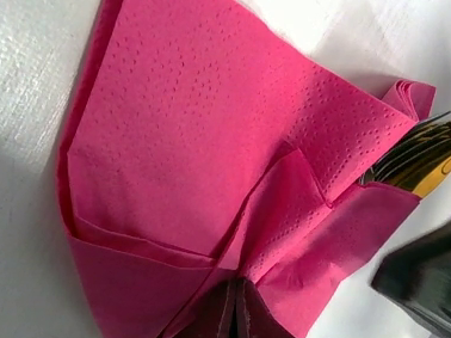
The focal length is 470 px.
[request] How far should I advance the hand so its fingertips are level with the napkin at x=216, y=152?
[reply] 0.5 in.
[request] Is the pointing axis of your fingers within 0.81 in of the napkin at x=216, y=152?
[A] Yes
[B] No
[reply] [B] No
